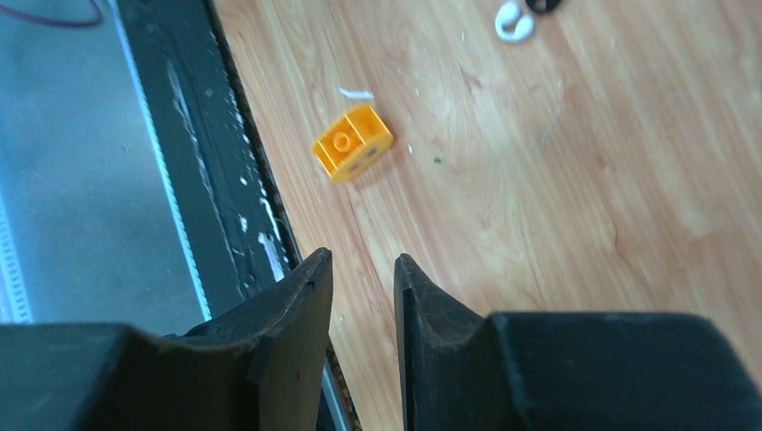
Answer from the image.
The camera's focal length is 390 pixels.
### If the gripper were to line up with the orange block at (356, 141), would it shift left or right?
left

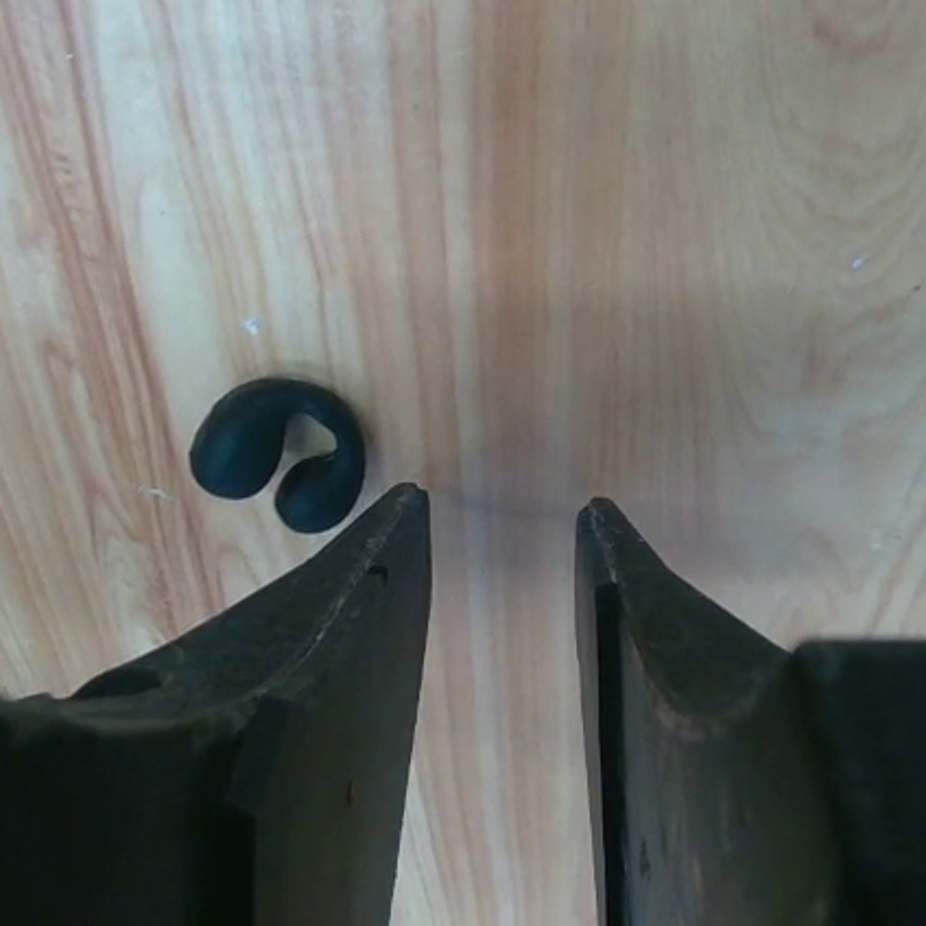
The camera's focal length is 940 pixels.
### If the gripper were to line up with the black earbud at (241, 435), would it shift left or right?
left

